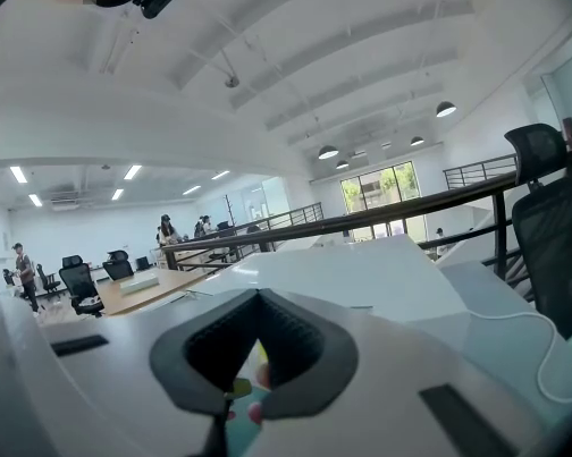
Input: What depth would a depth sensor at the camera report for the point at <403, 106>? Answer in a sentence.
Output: That's 3.92 m.
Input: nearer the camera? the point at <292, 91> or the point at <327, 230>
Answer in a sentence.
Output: It looks like the point at <327, 230> is nearer.
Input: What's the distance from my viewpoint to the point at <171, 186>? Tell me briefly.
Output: 4.33 m, roughly.
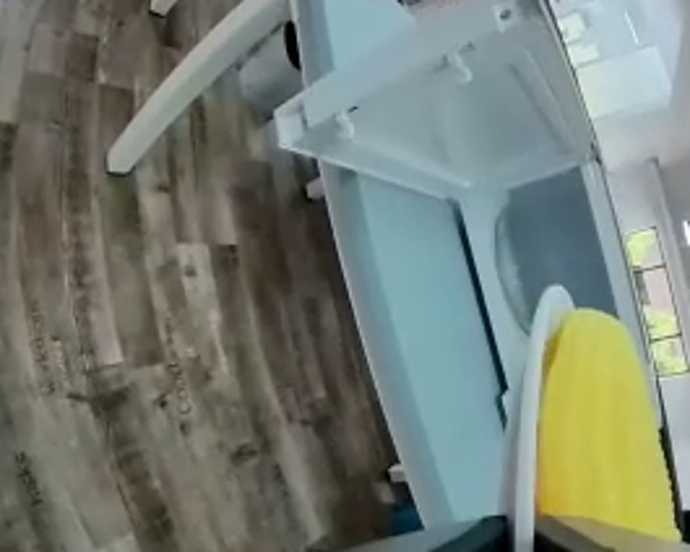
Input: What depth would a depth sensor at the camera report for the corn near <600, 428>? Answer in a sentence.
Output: That's 0.09 m.
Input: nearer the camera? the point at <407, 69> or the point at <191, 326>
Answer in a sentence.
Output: It looks like the point at <407, 69> is nearer.
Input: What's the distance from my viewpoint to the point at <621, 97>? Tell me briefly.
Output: 4.10 m, roughly.
